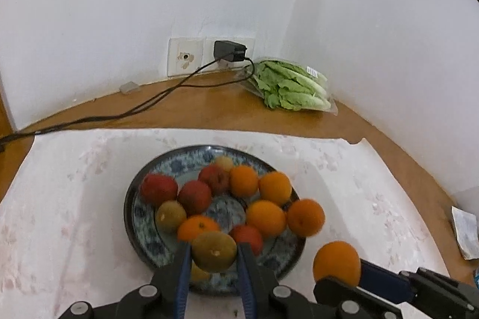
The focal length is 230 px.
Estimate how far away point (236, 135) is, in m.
0.328
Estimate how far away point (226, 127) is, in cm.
34.9
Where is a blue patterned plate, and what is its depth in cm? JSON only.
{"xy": [138, 229], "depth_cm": 18.7}
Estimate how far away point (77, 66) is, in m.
0.301
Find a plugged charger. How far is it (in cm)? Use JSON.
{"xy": [229, 51], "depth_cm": 43.0}
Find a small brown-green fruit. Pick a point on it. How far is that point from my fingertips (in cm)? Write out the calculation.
Where the fingertips would meet: pixel (212, 249), depth ≈ 13.1 cm
Small brown-green fruit: pixel (214, 251), depth ≈ 10.9 cm
Forward = object depth - fingertip depth = 10.9 - 13.1 = -2.2 cm
Right of the fingertips ≈ 0.1 cm
Down from the fingertips ≈ -0.5 cm
Distance = √(forward² + right² + down²) = √((-2.2)² + 0.1² + (-0.5)²) = 2.3 cm
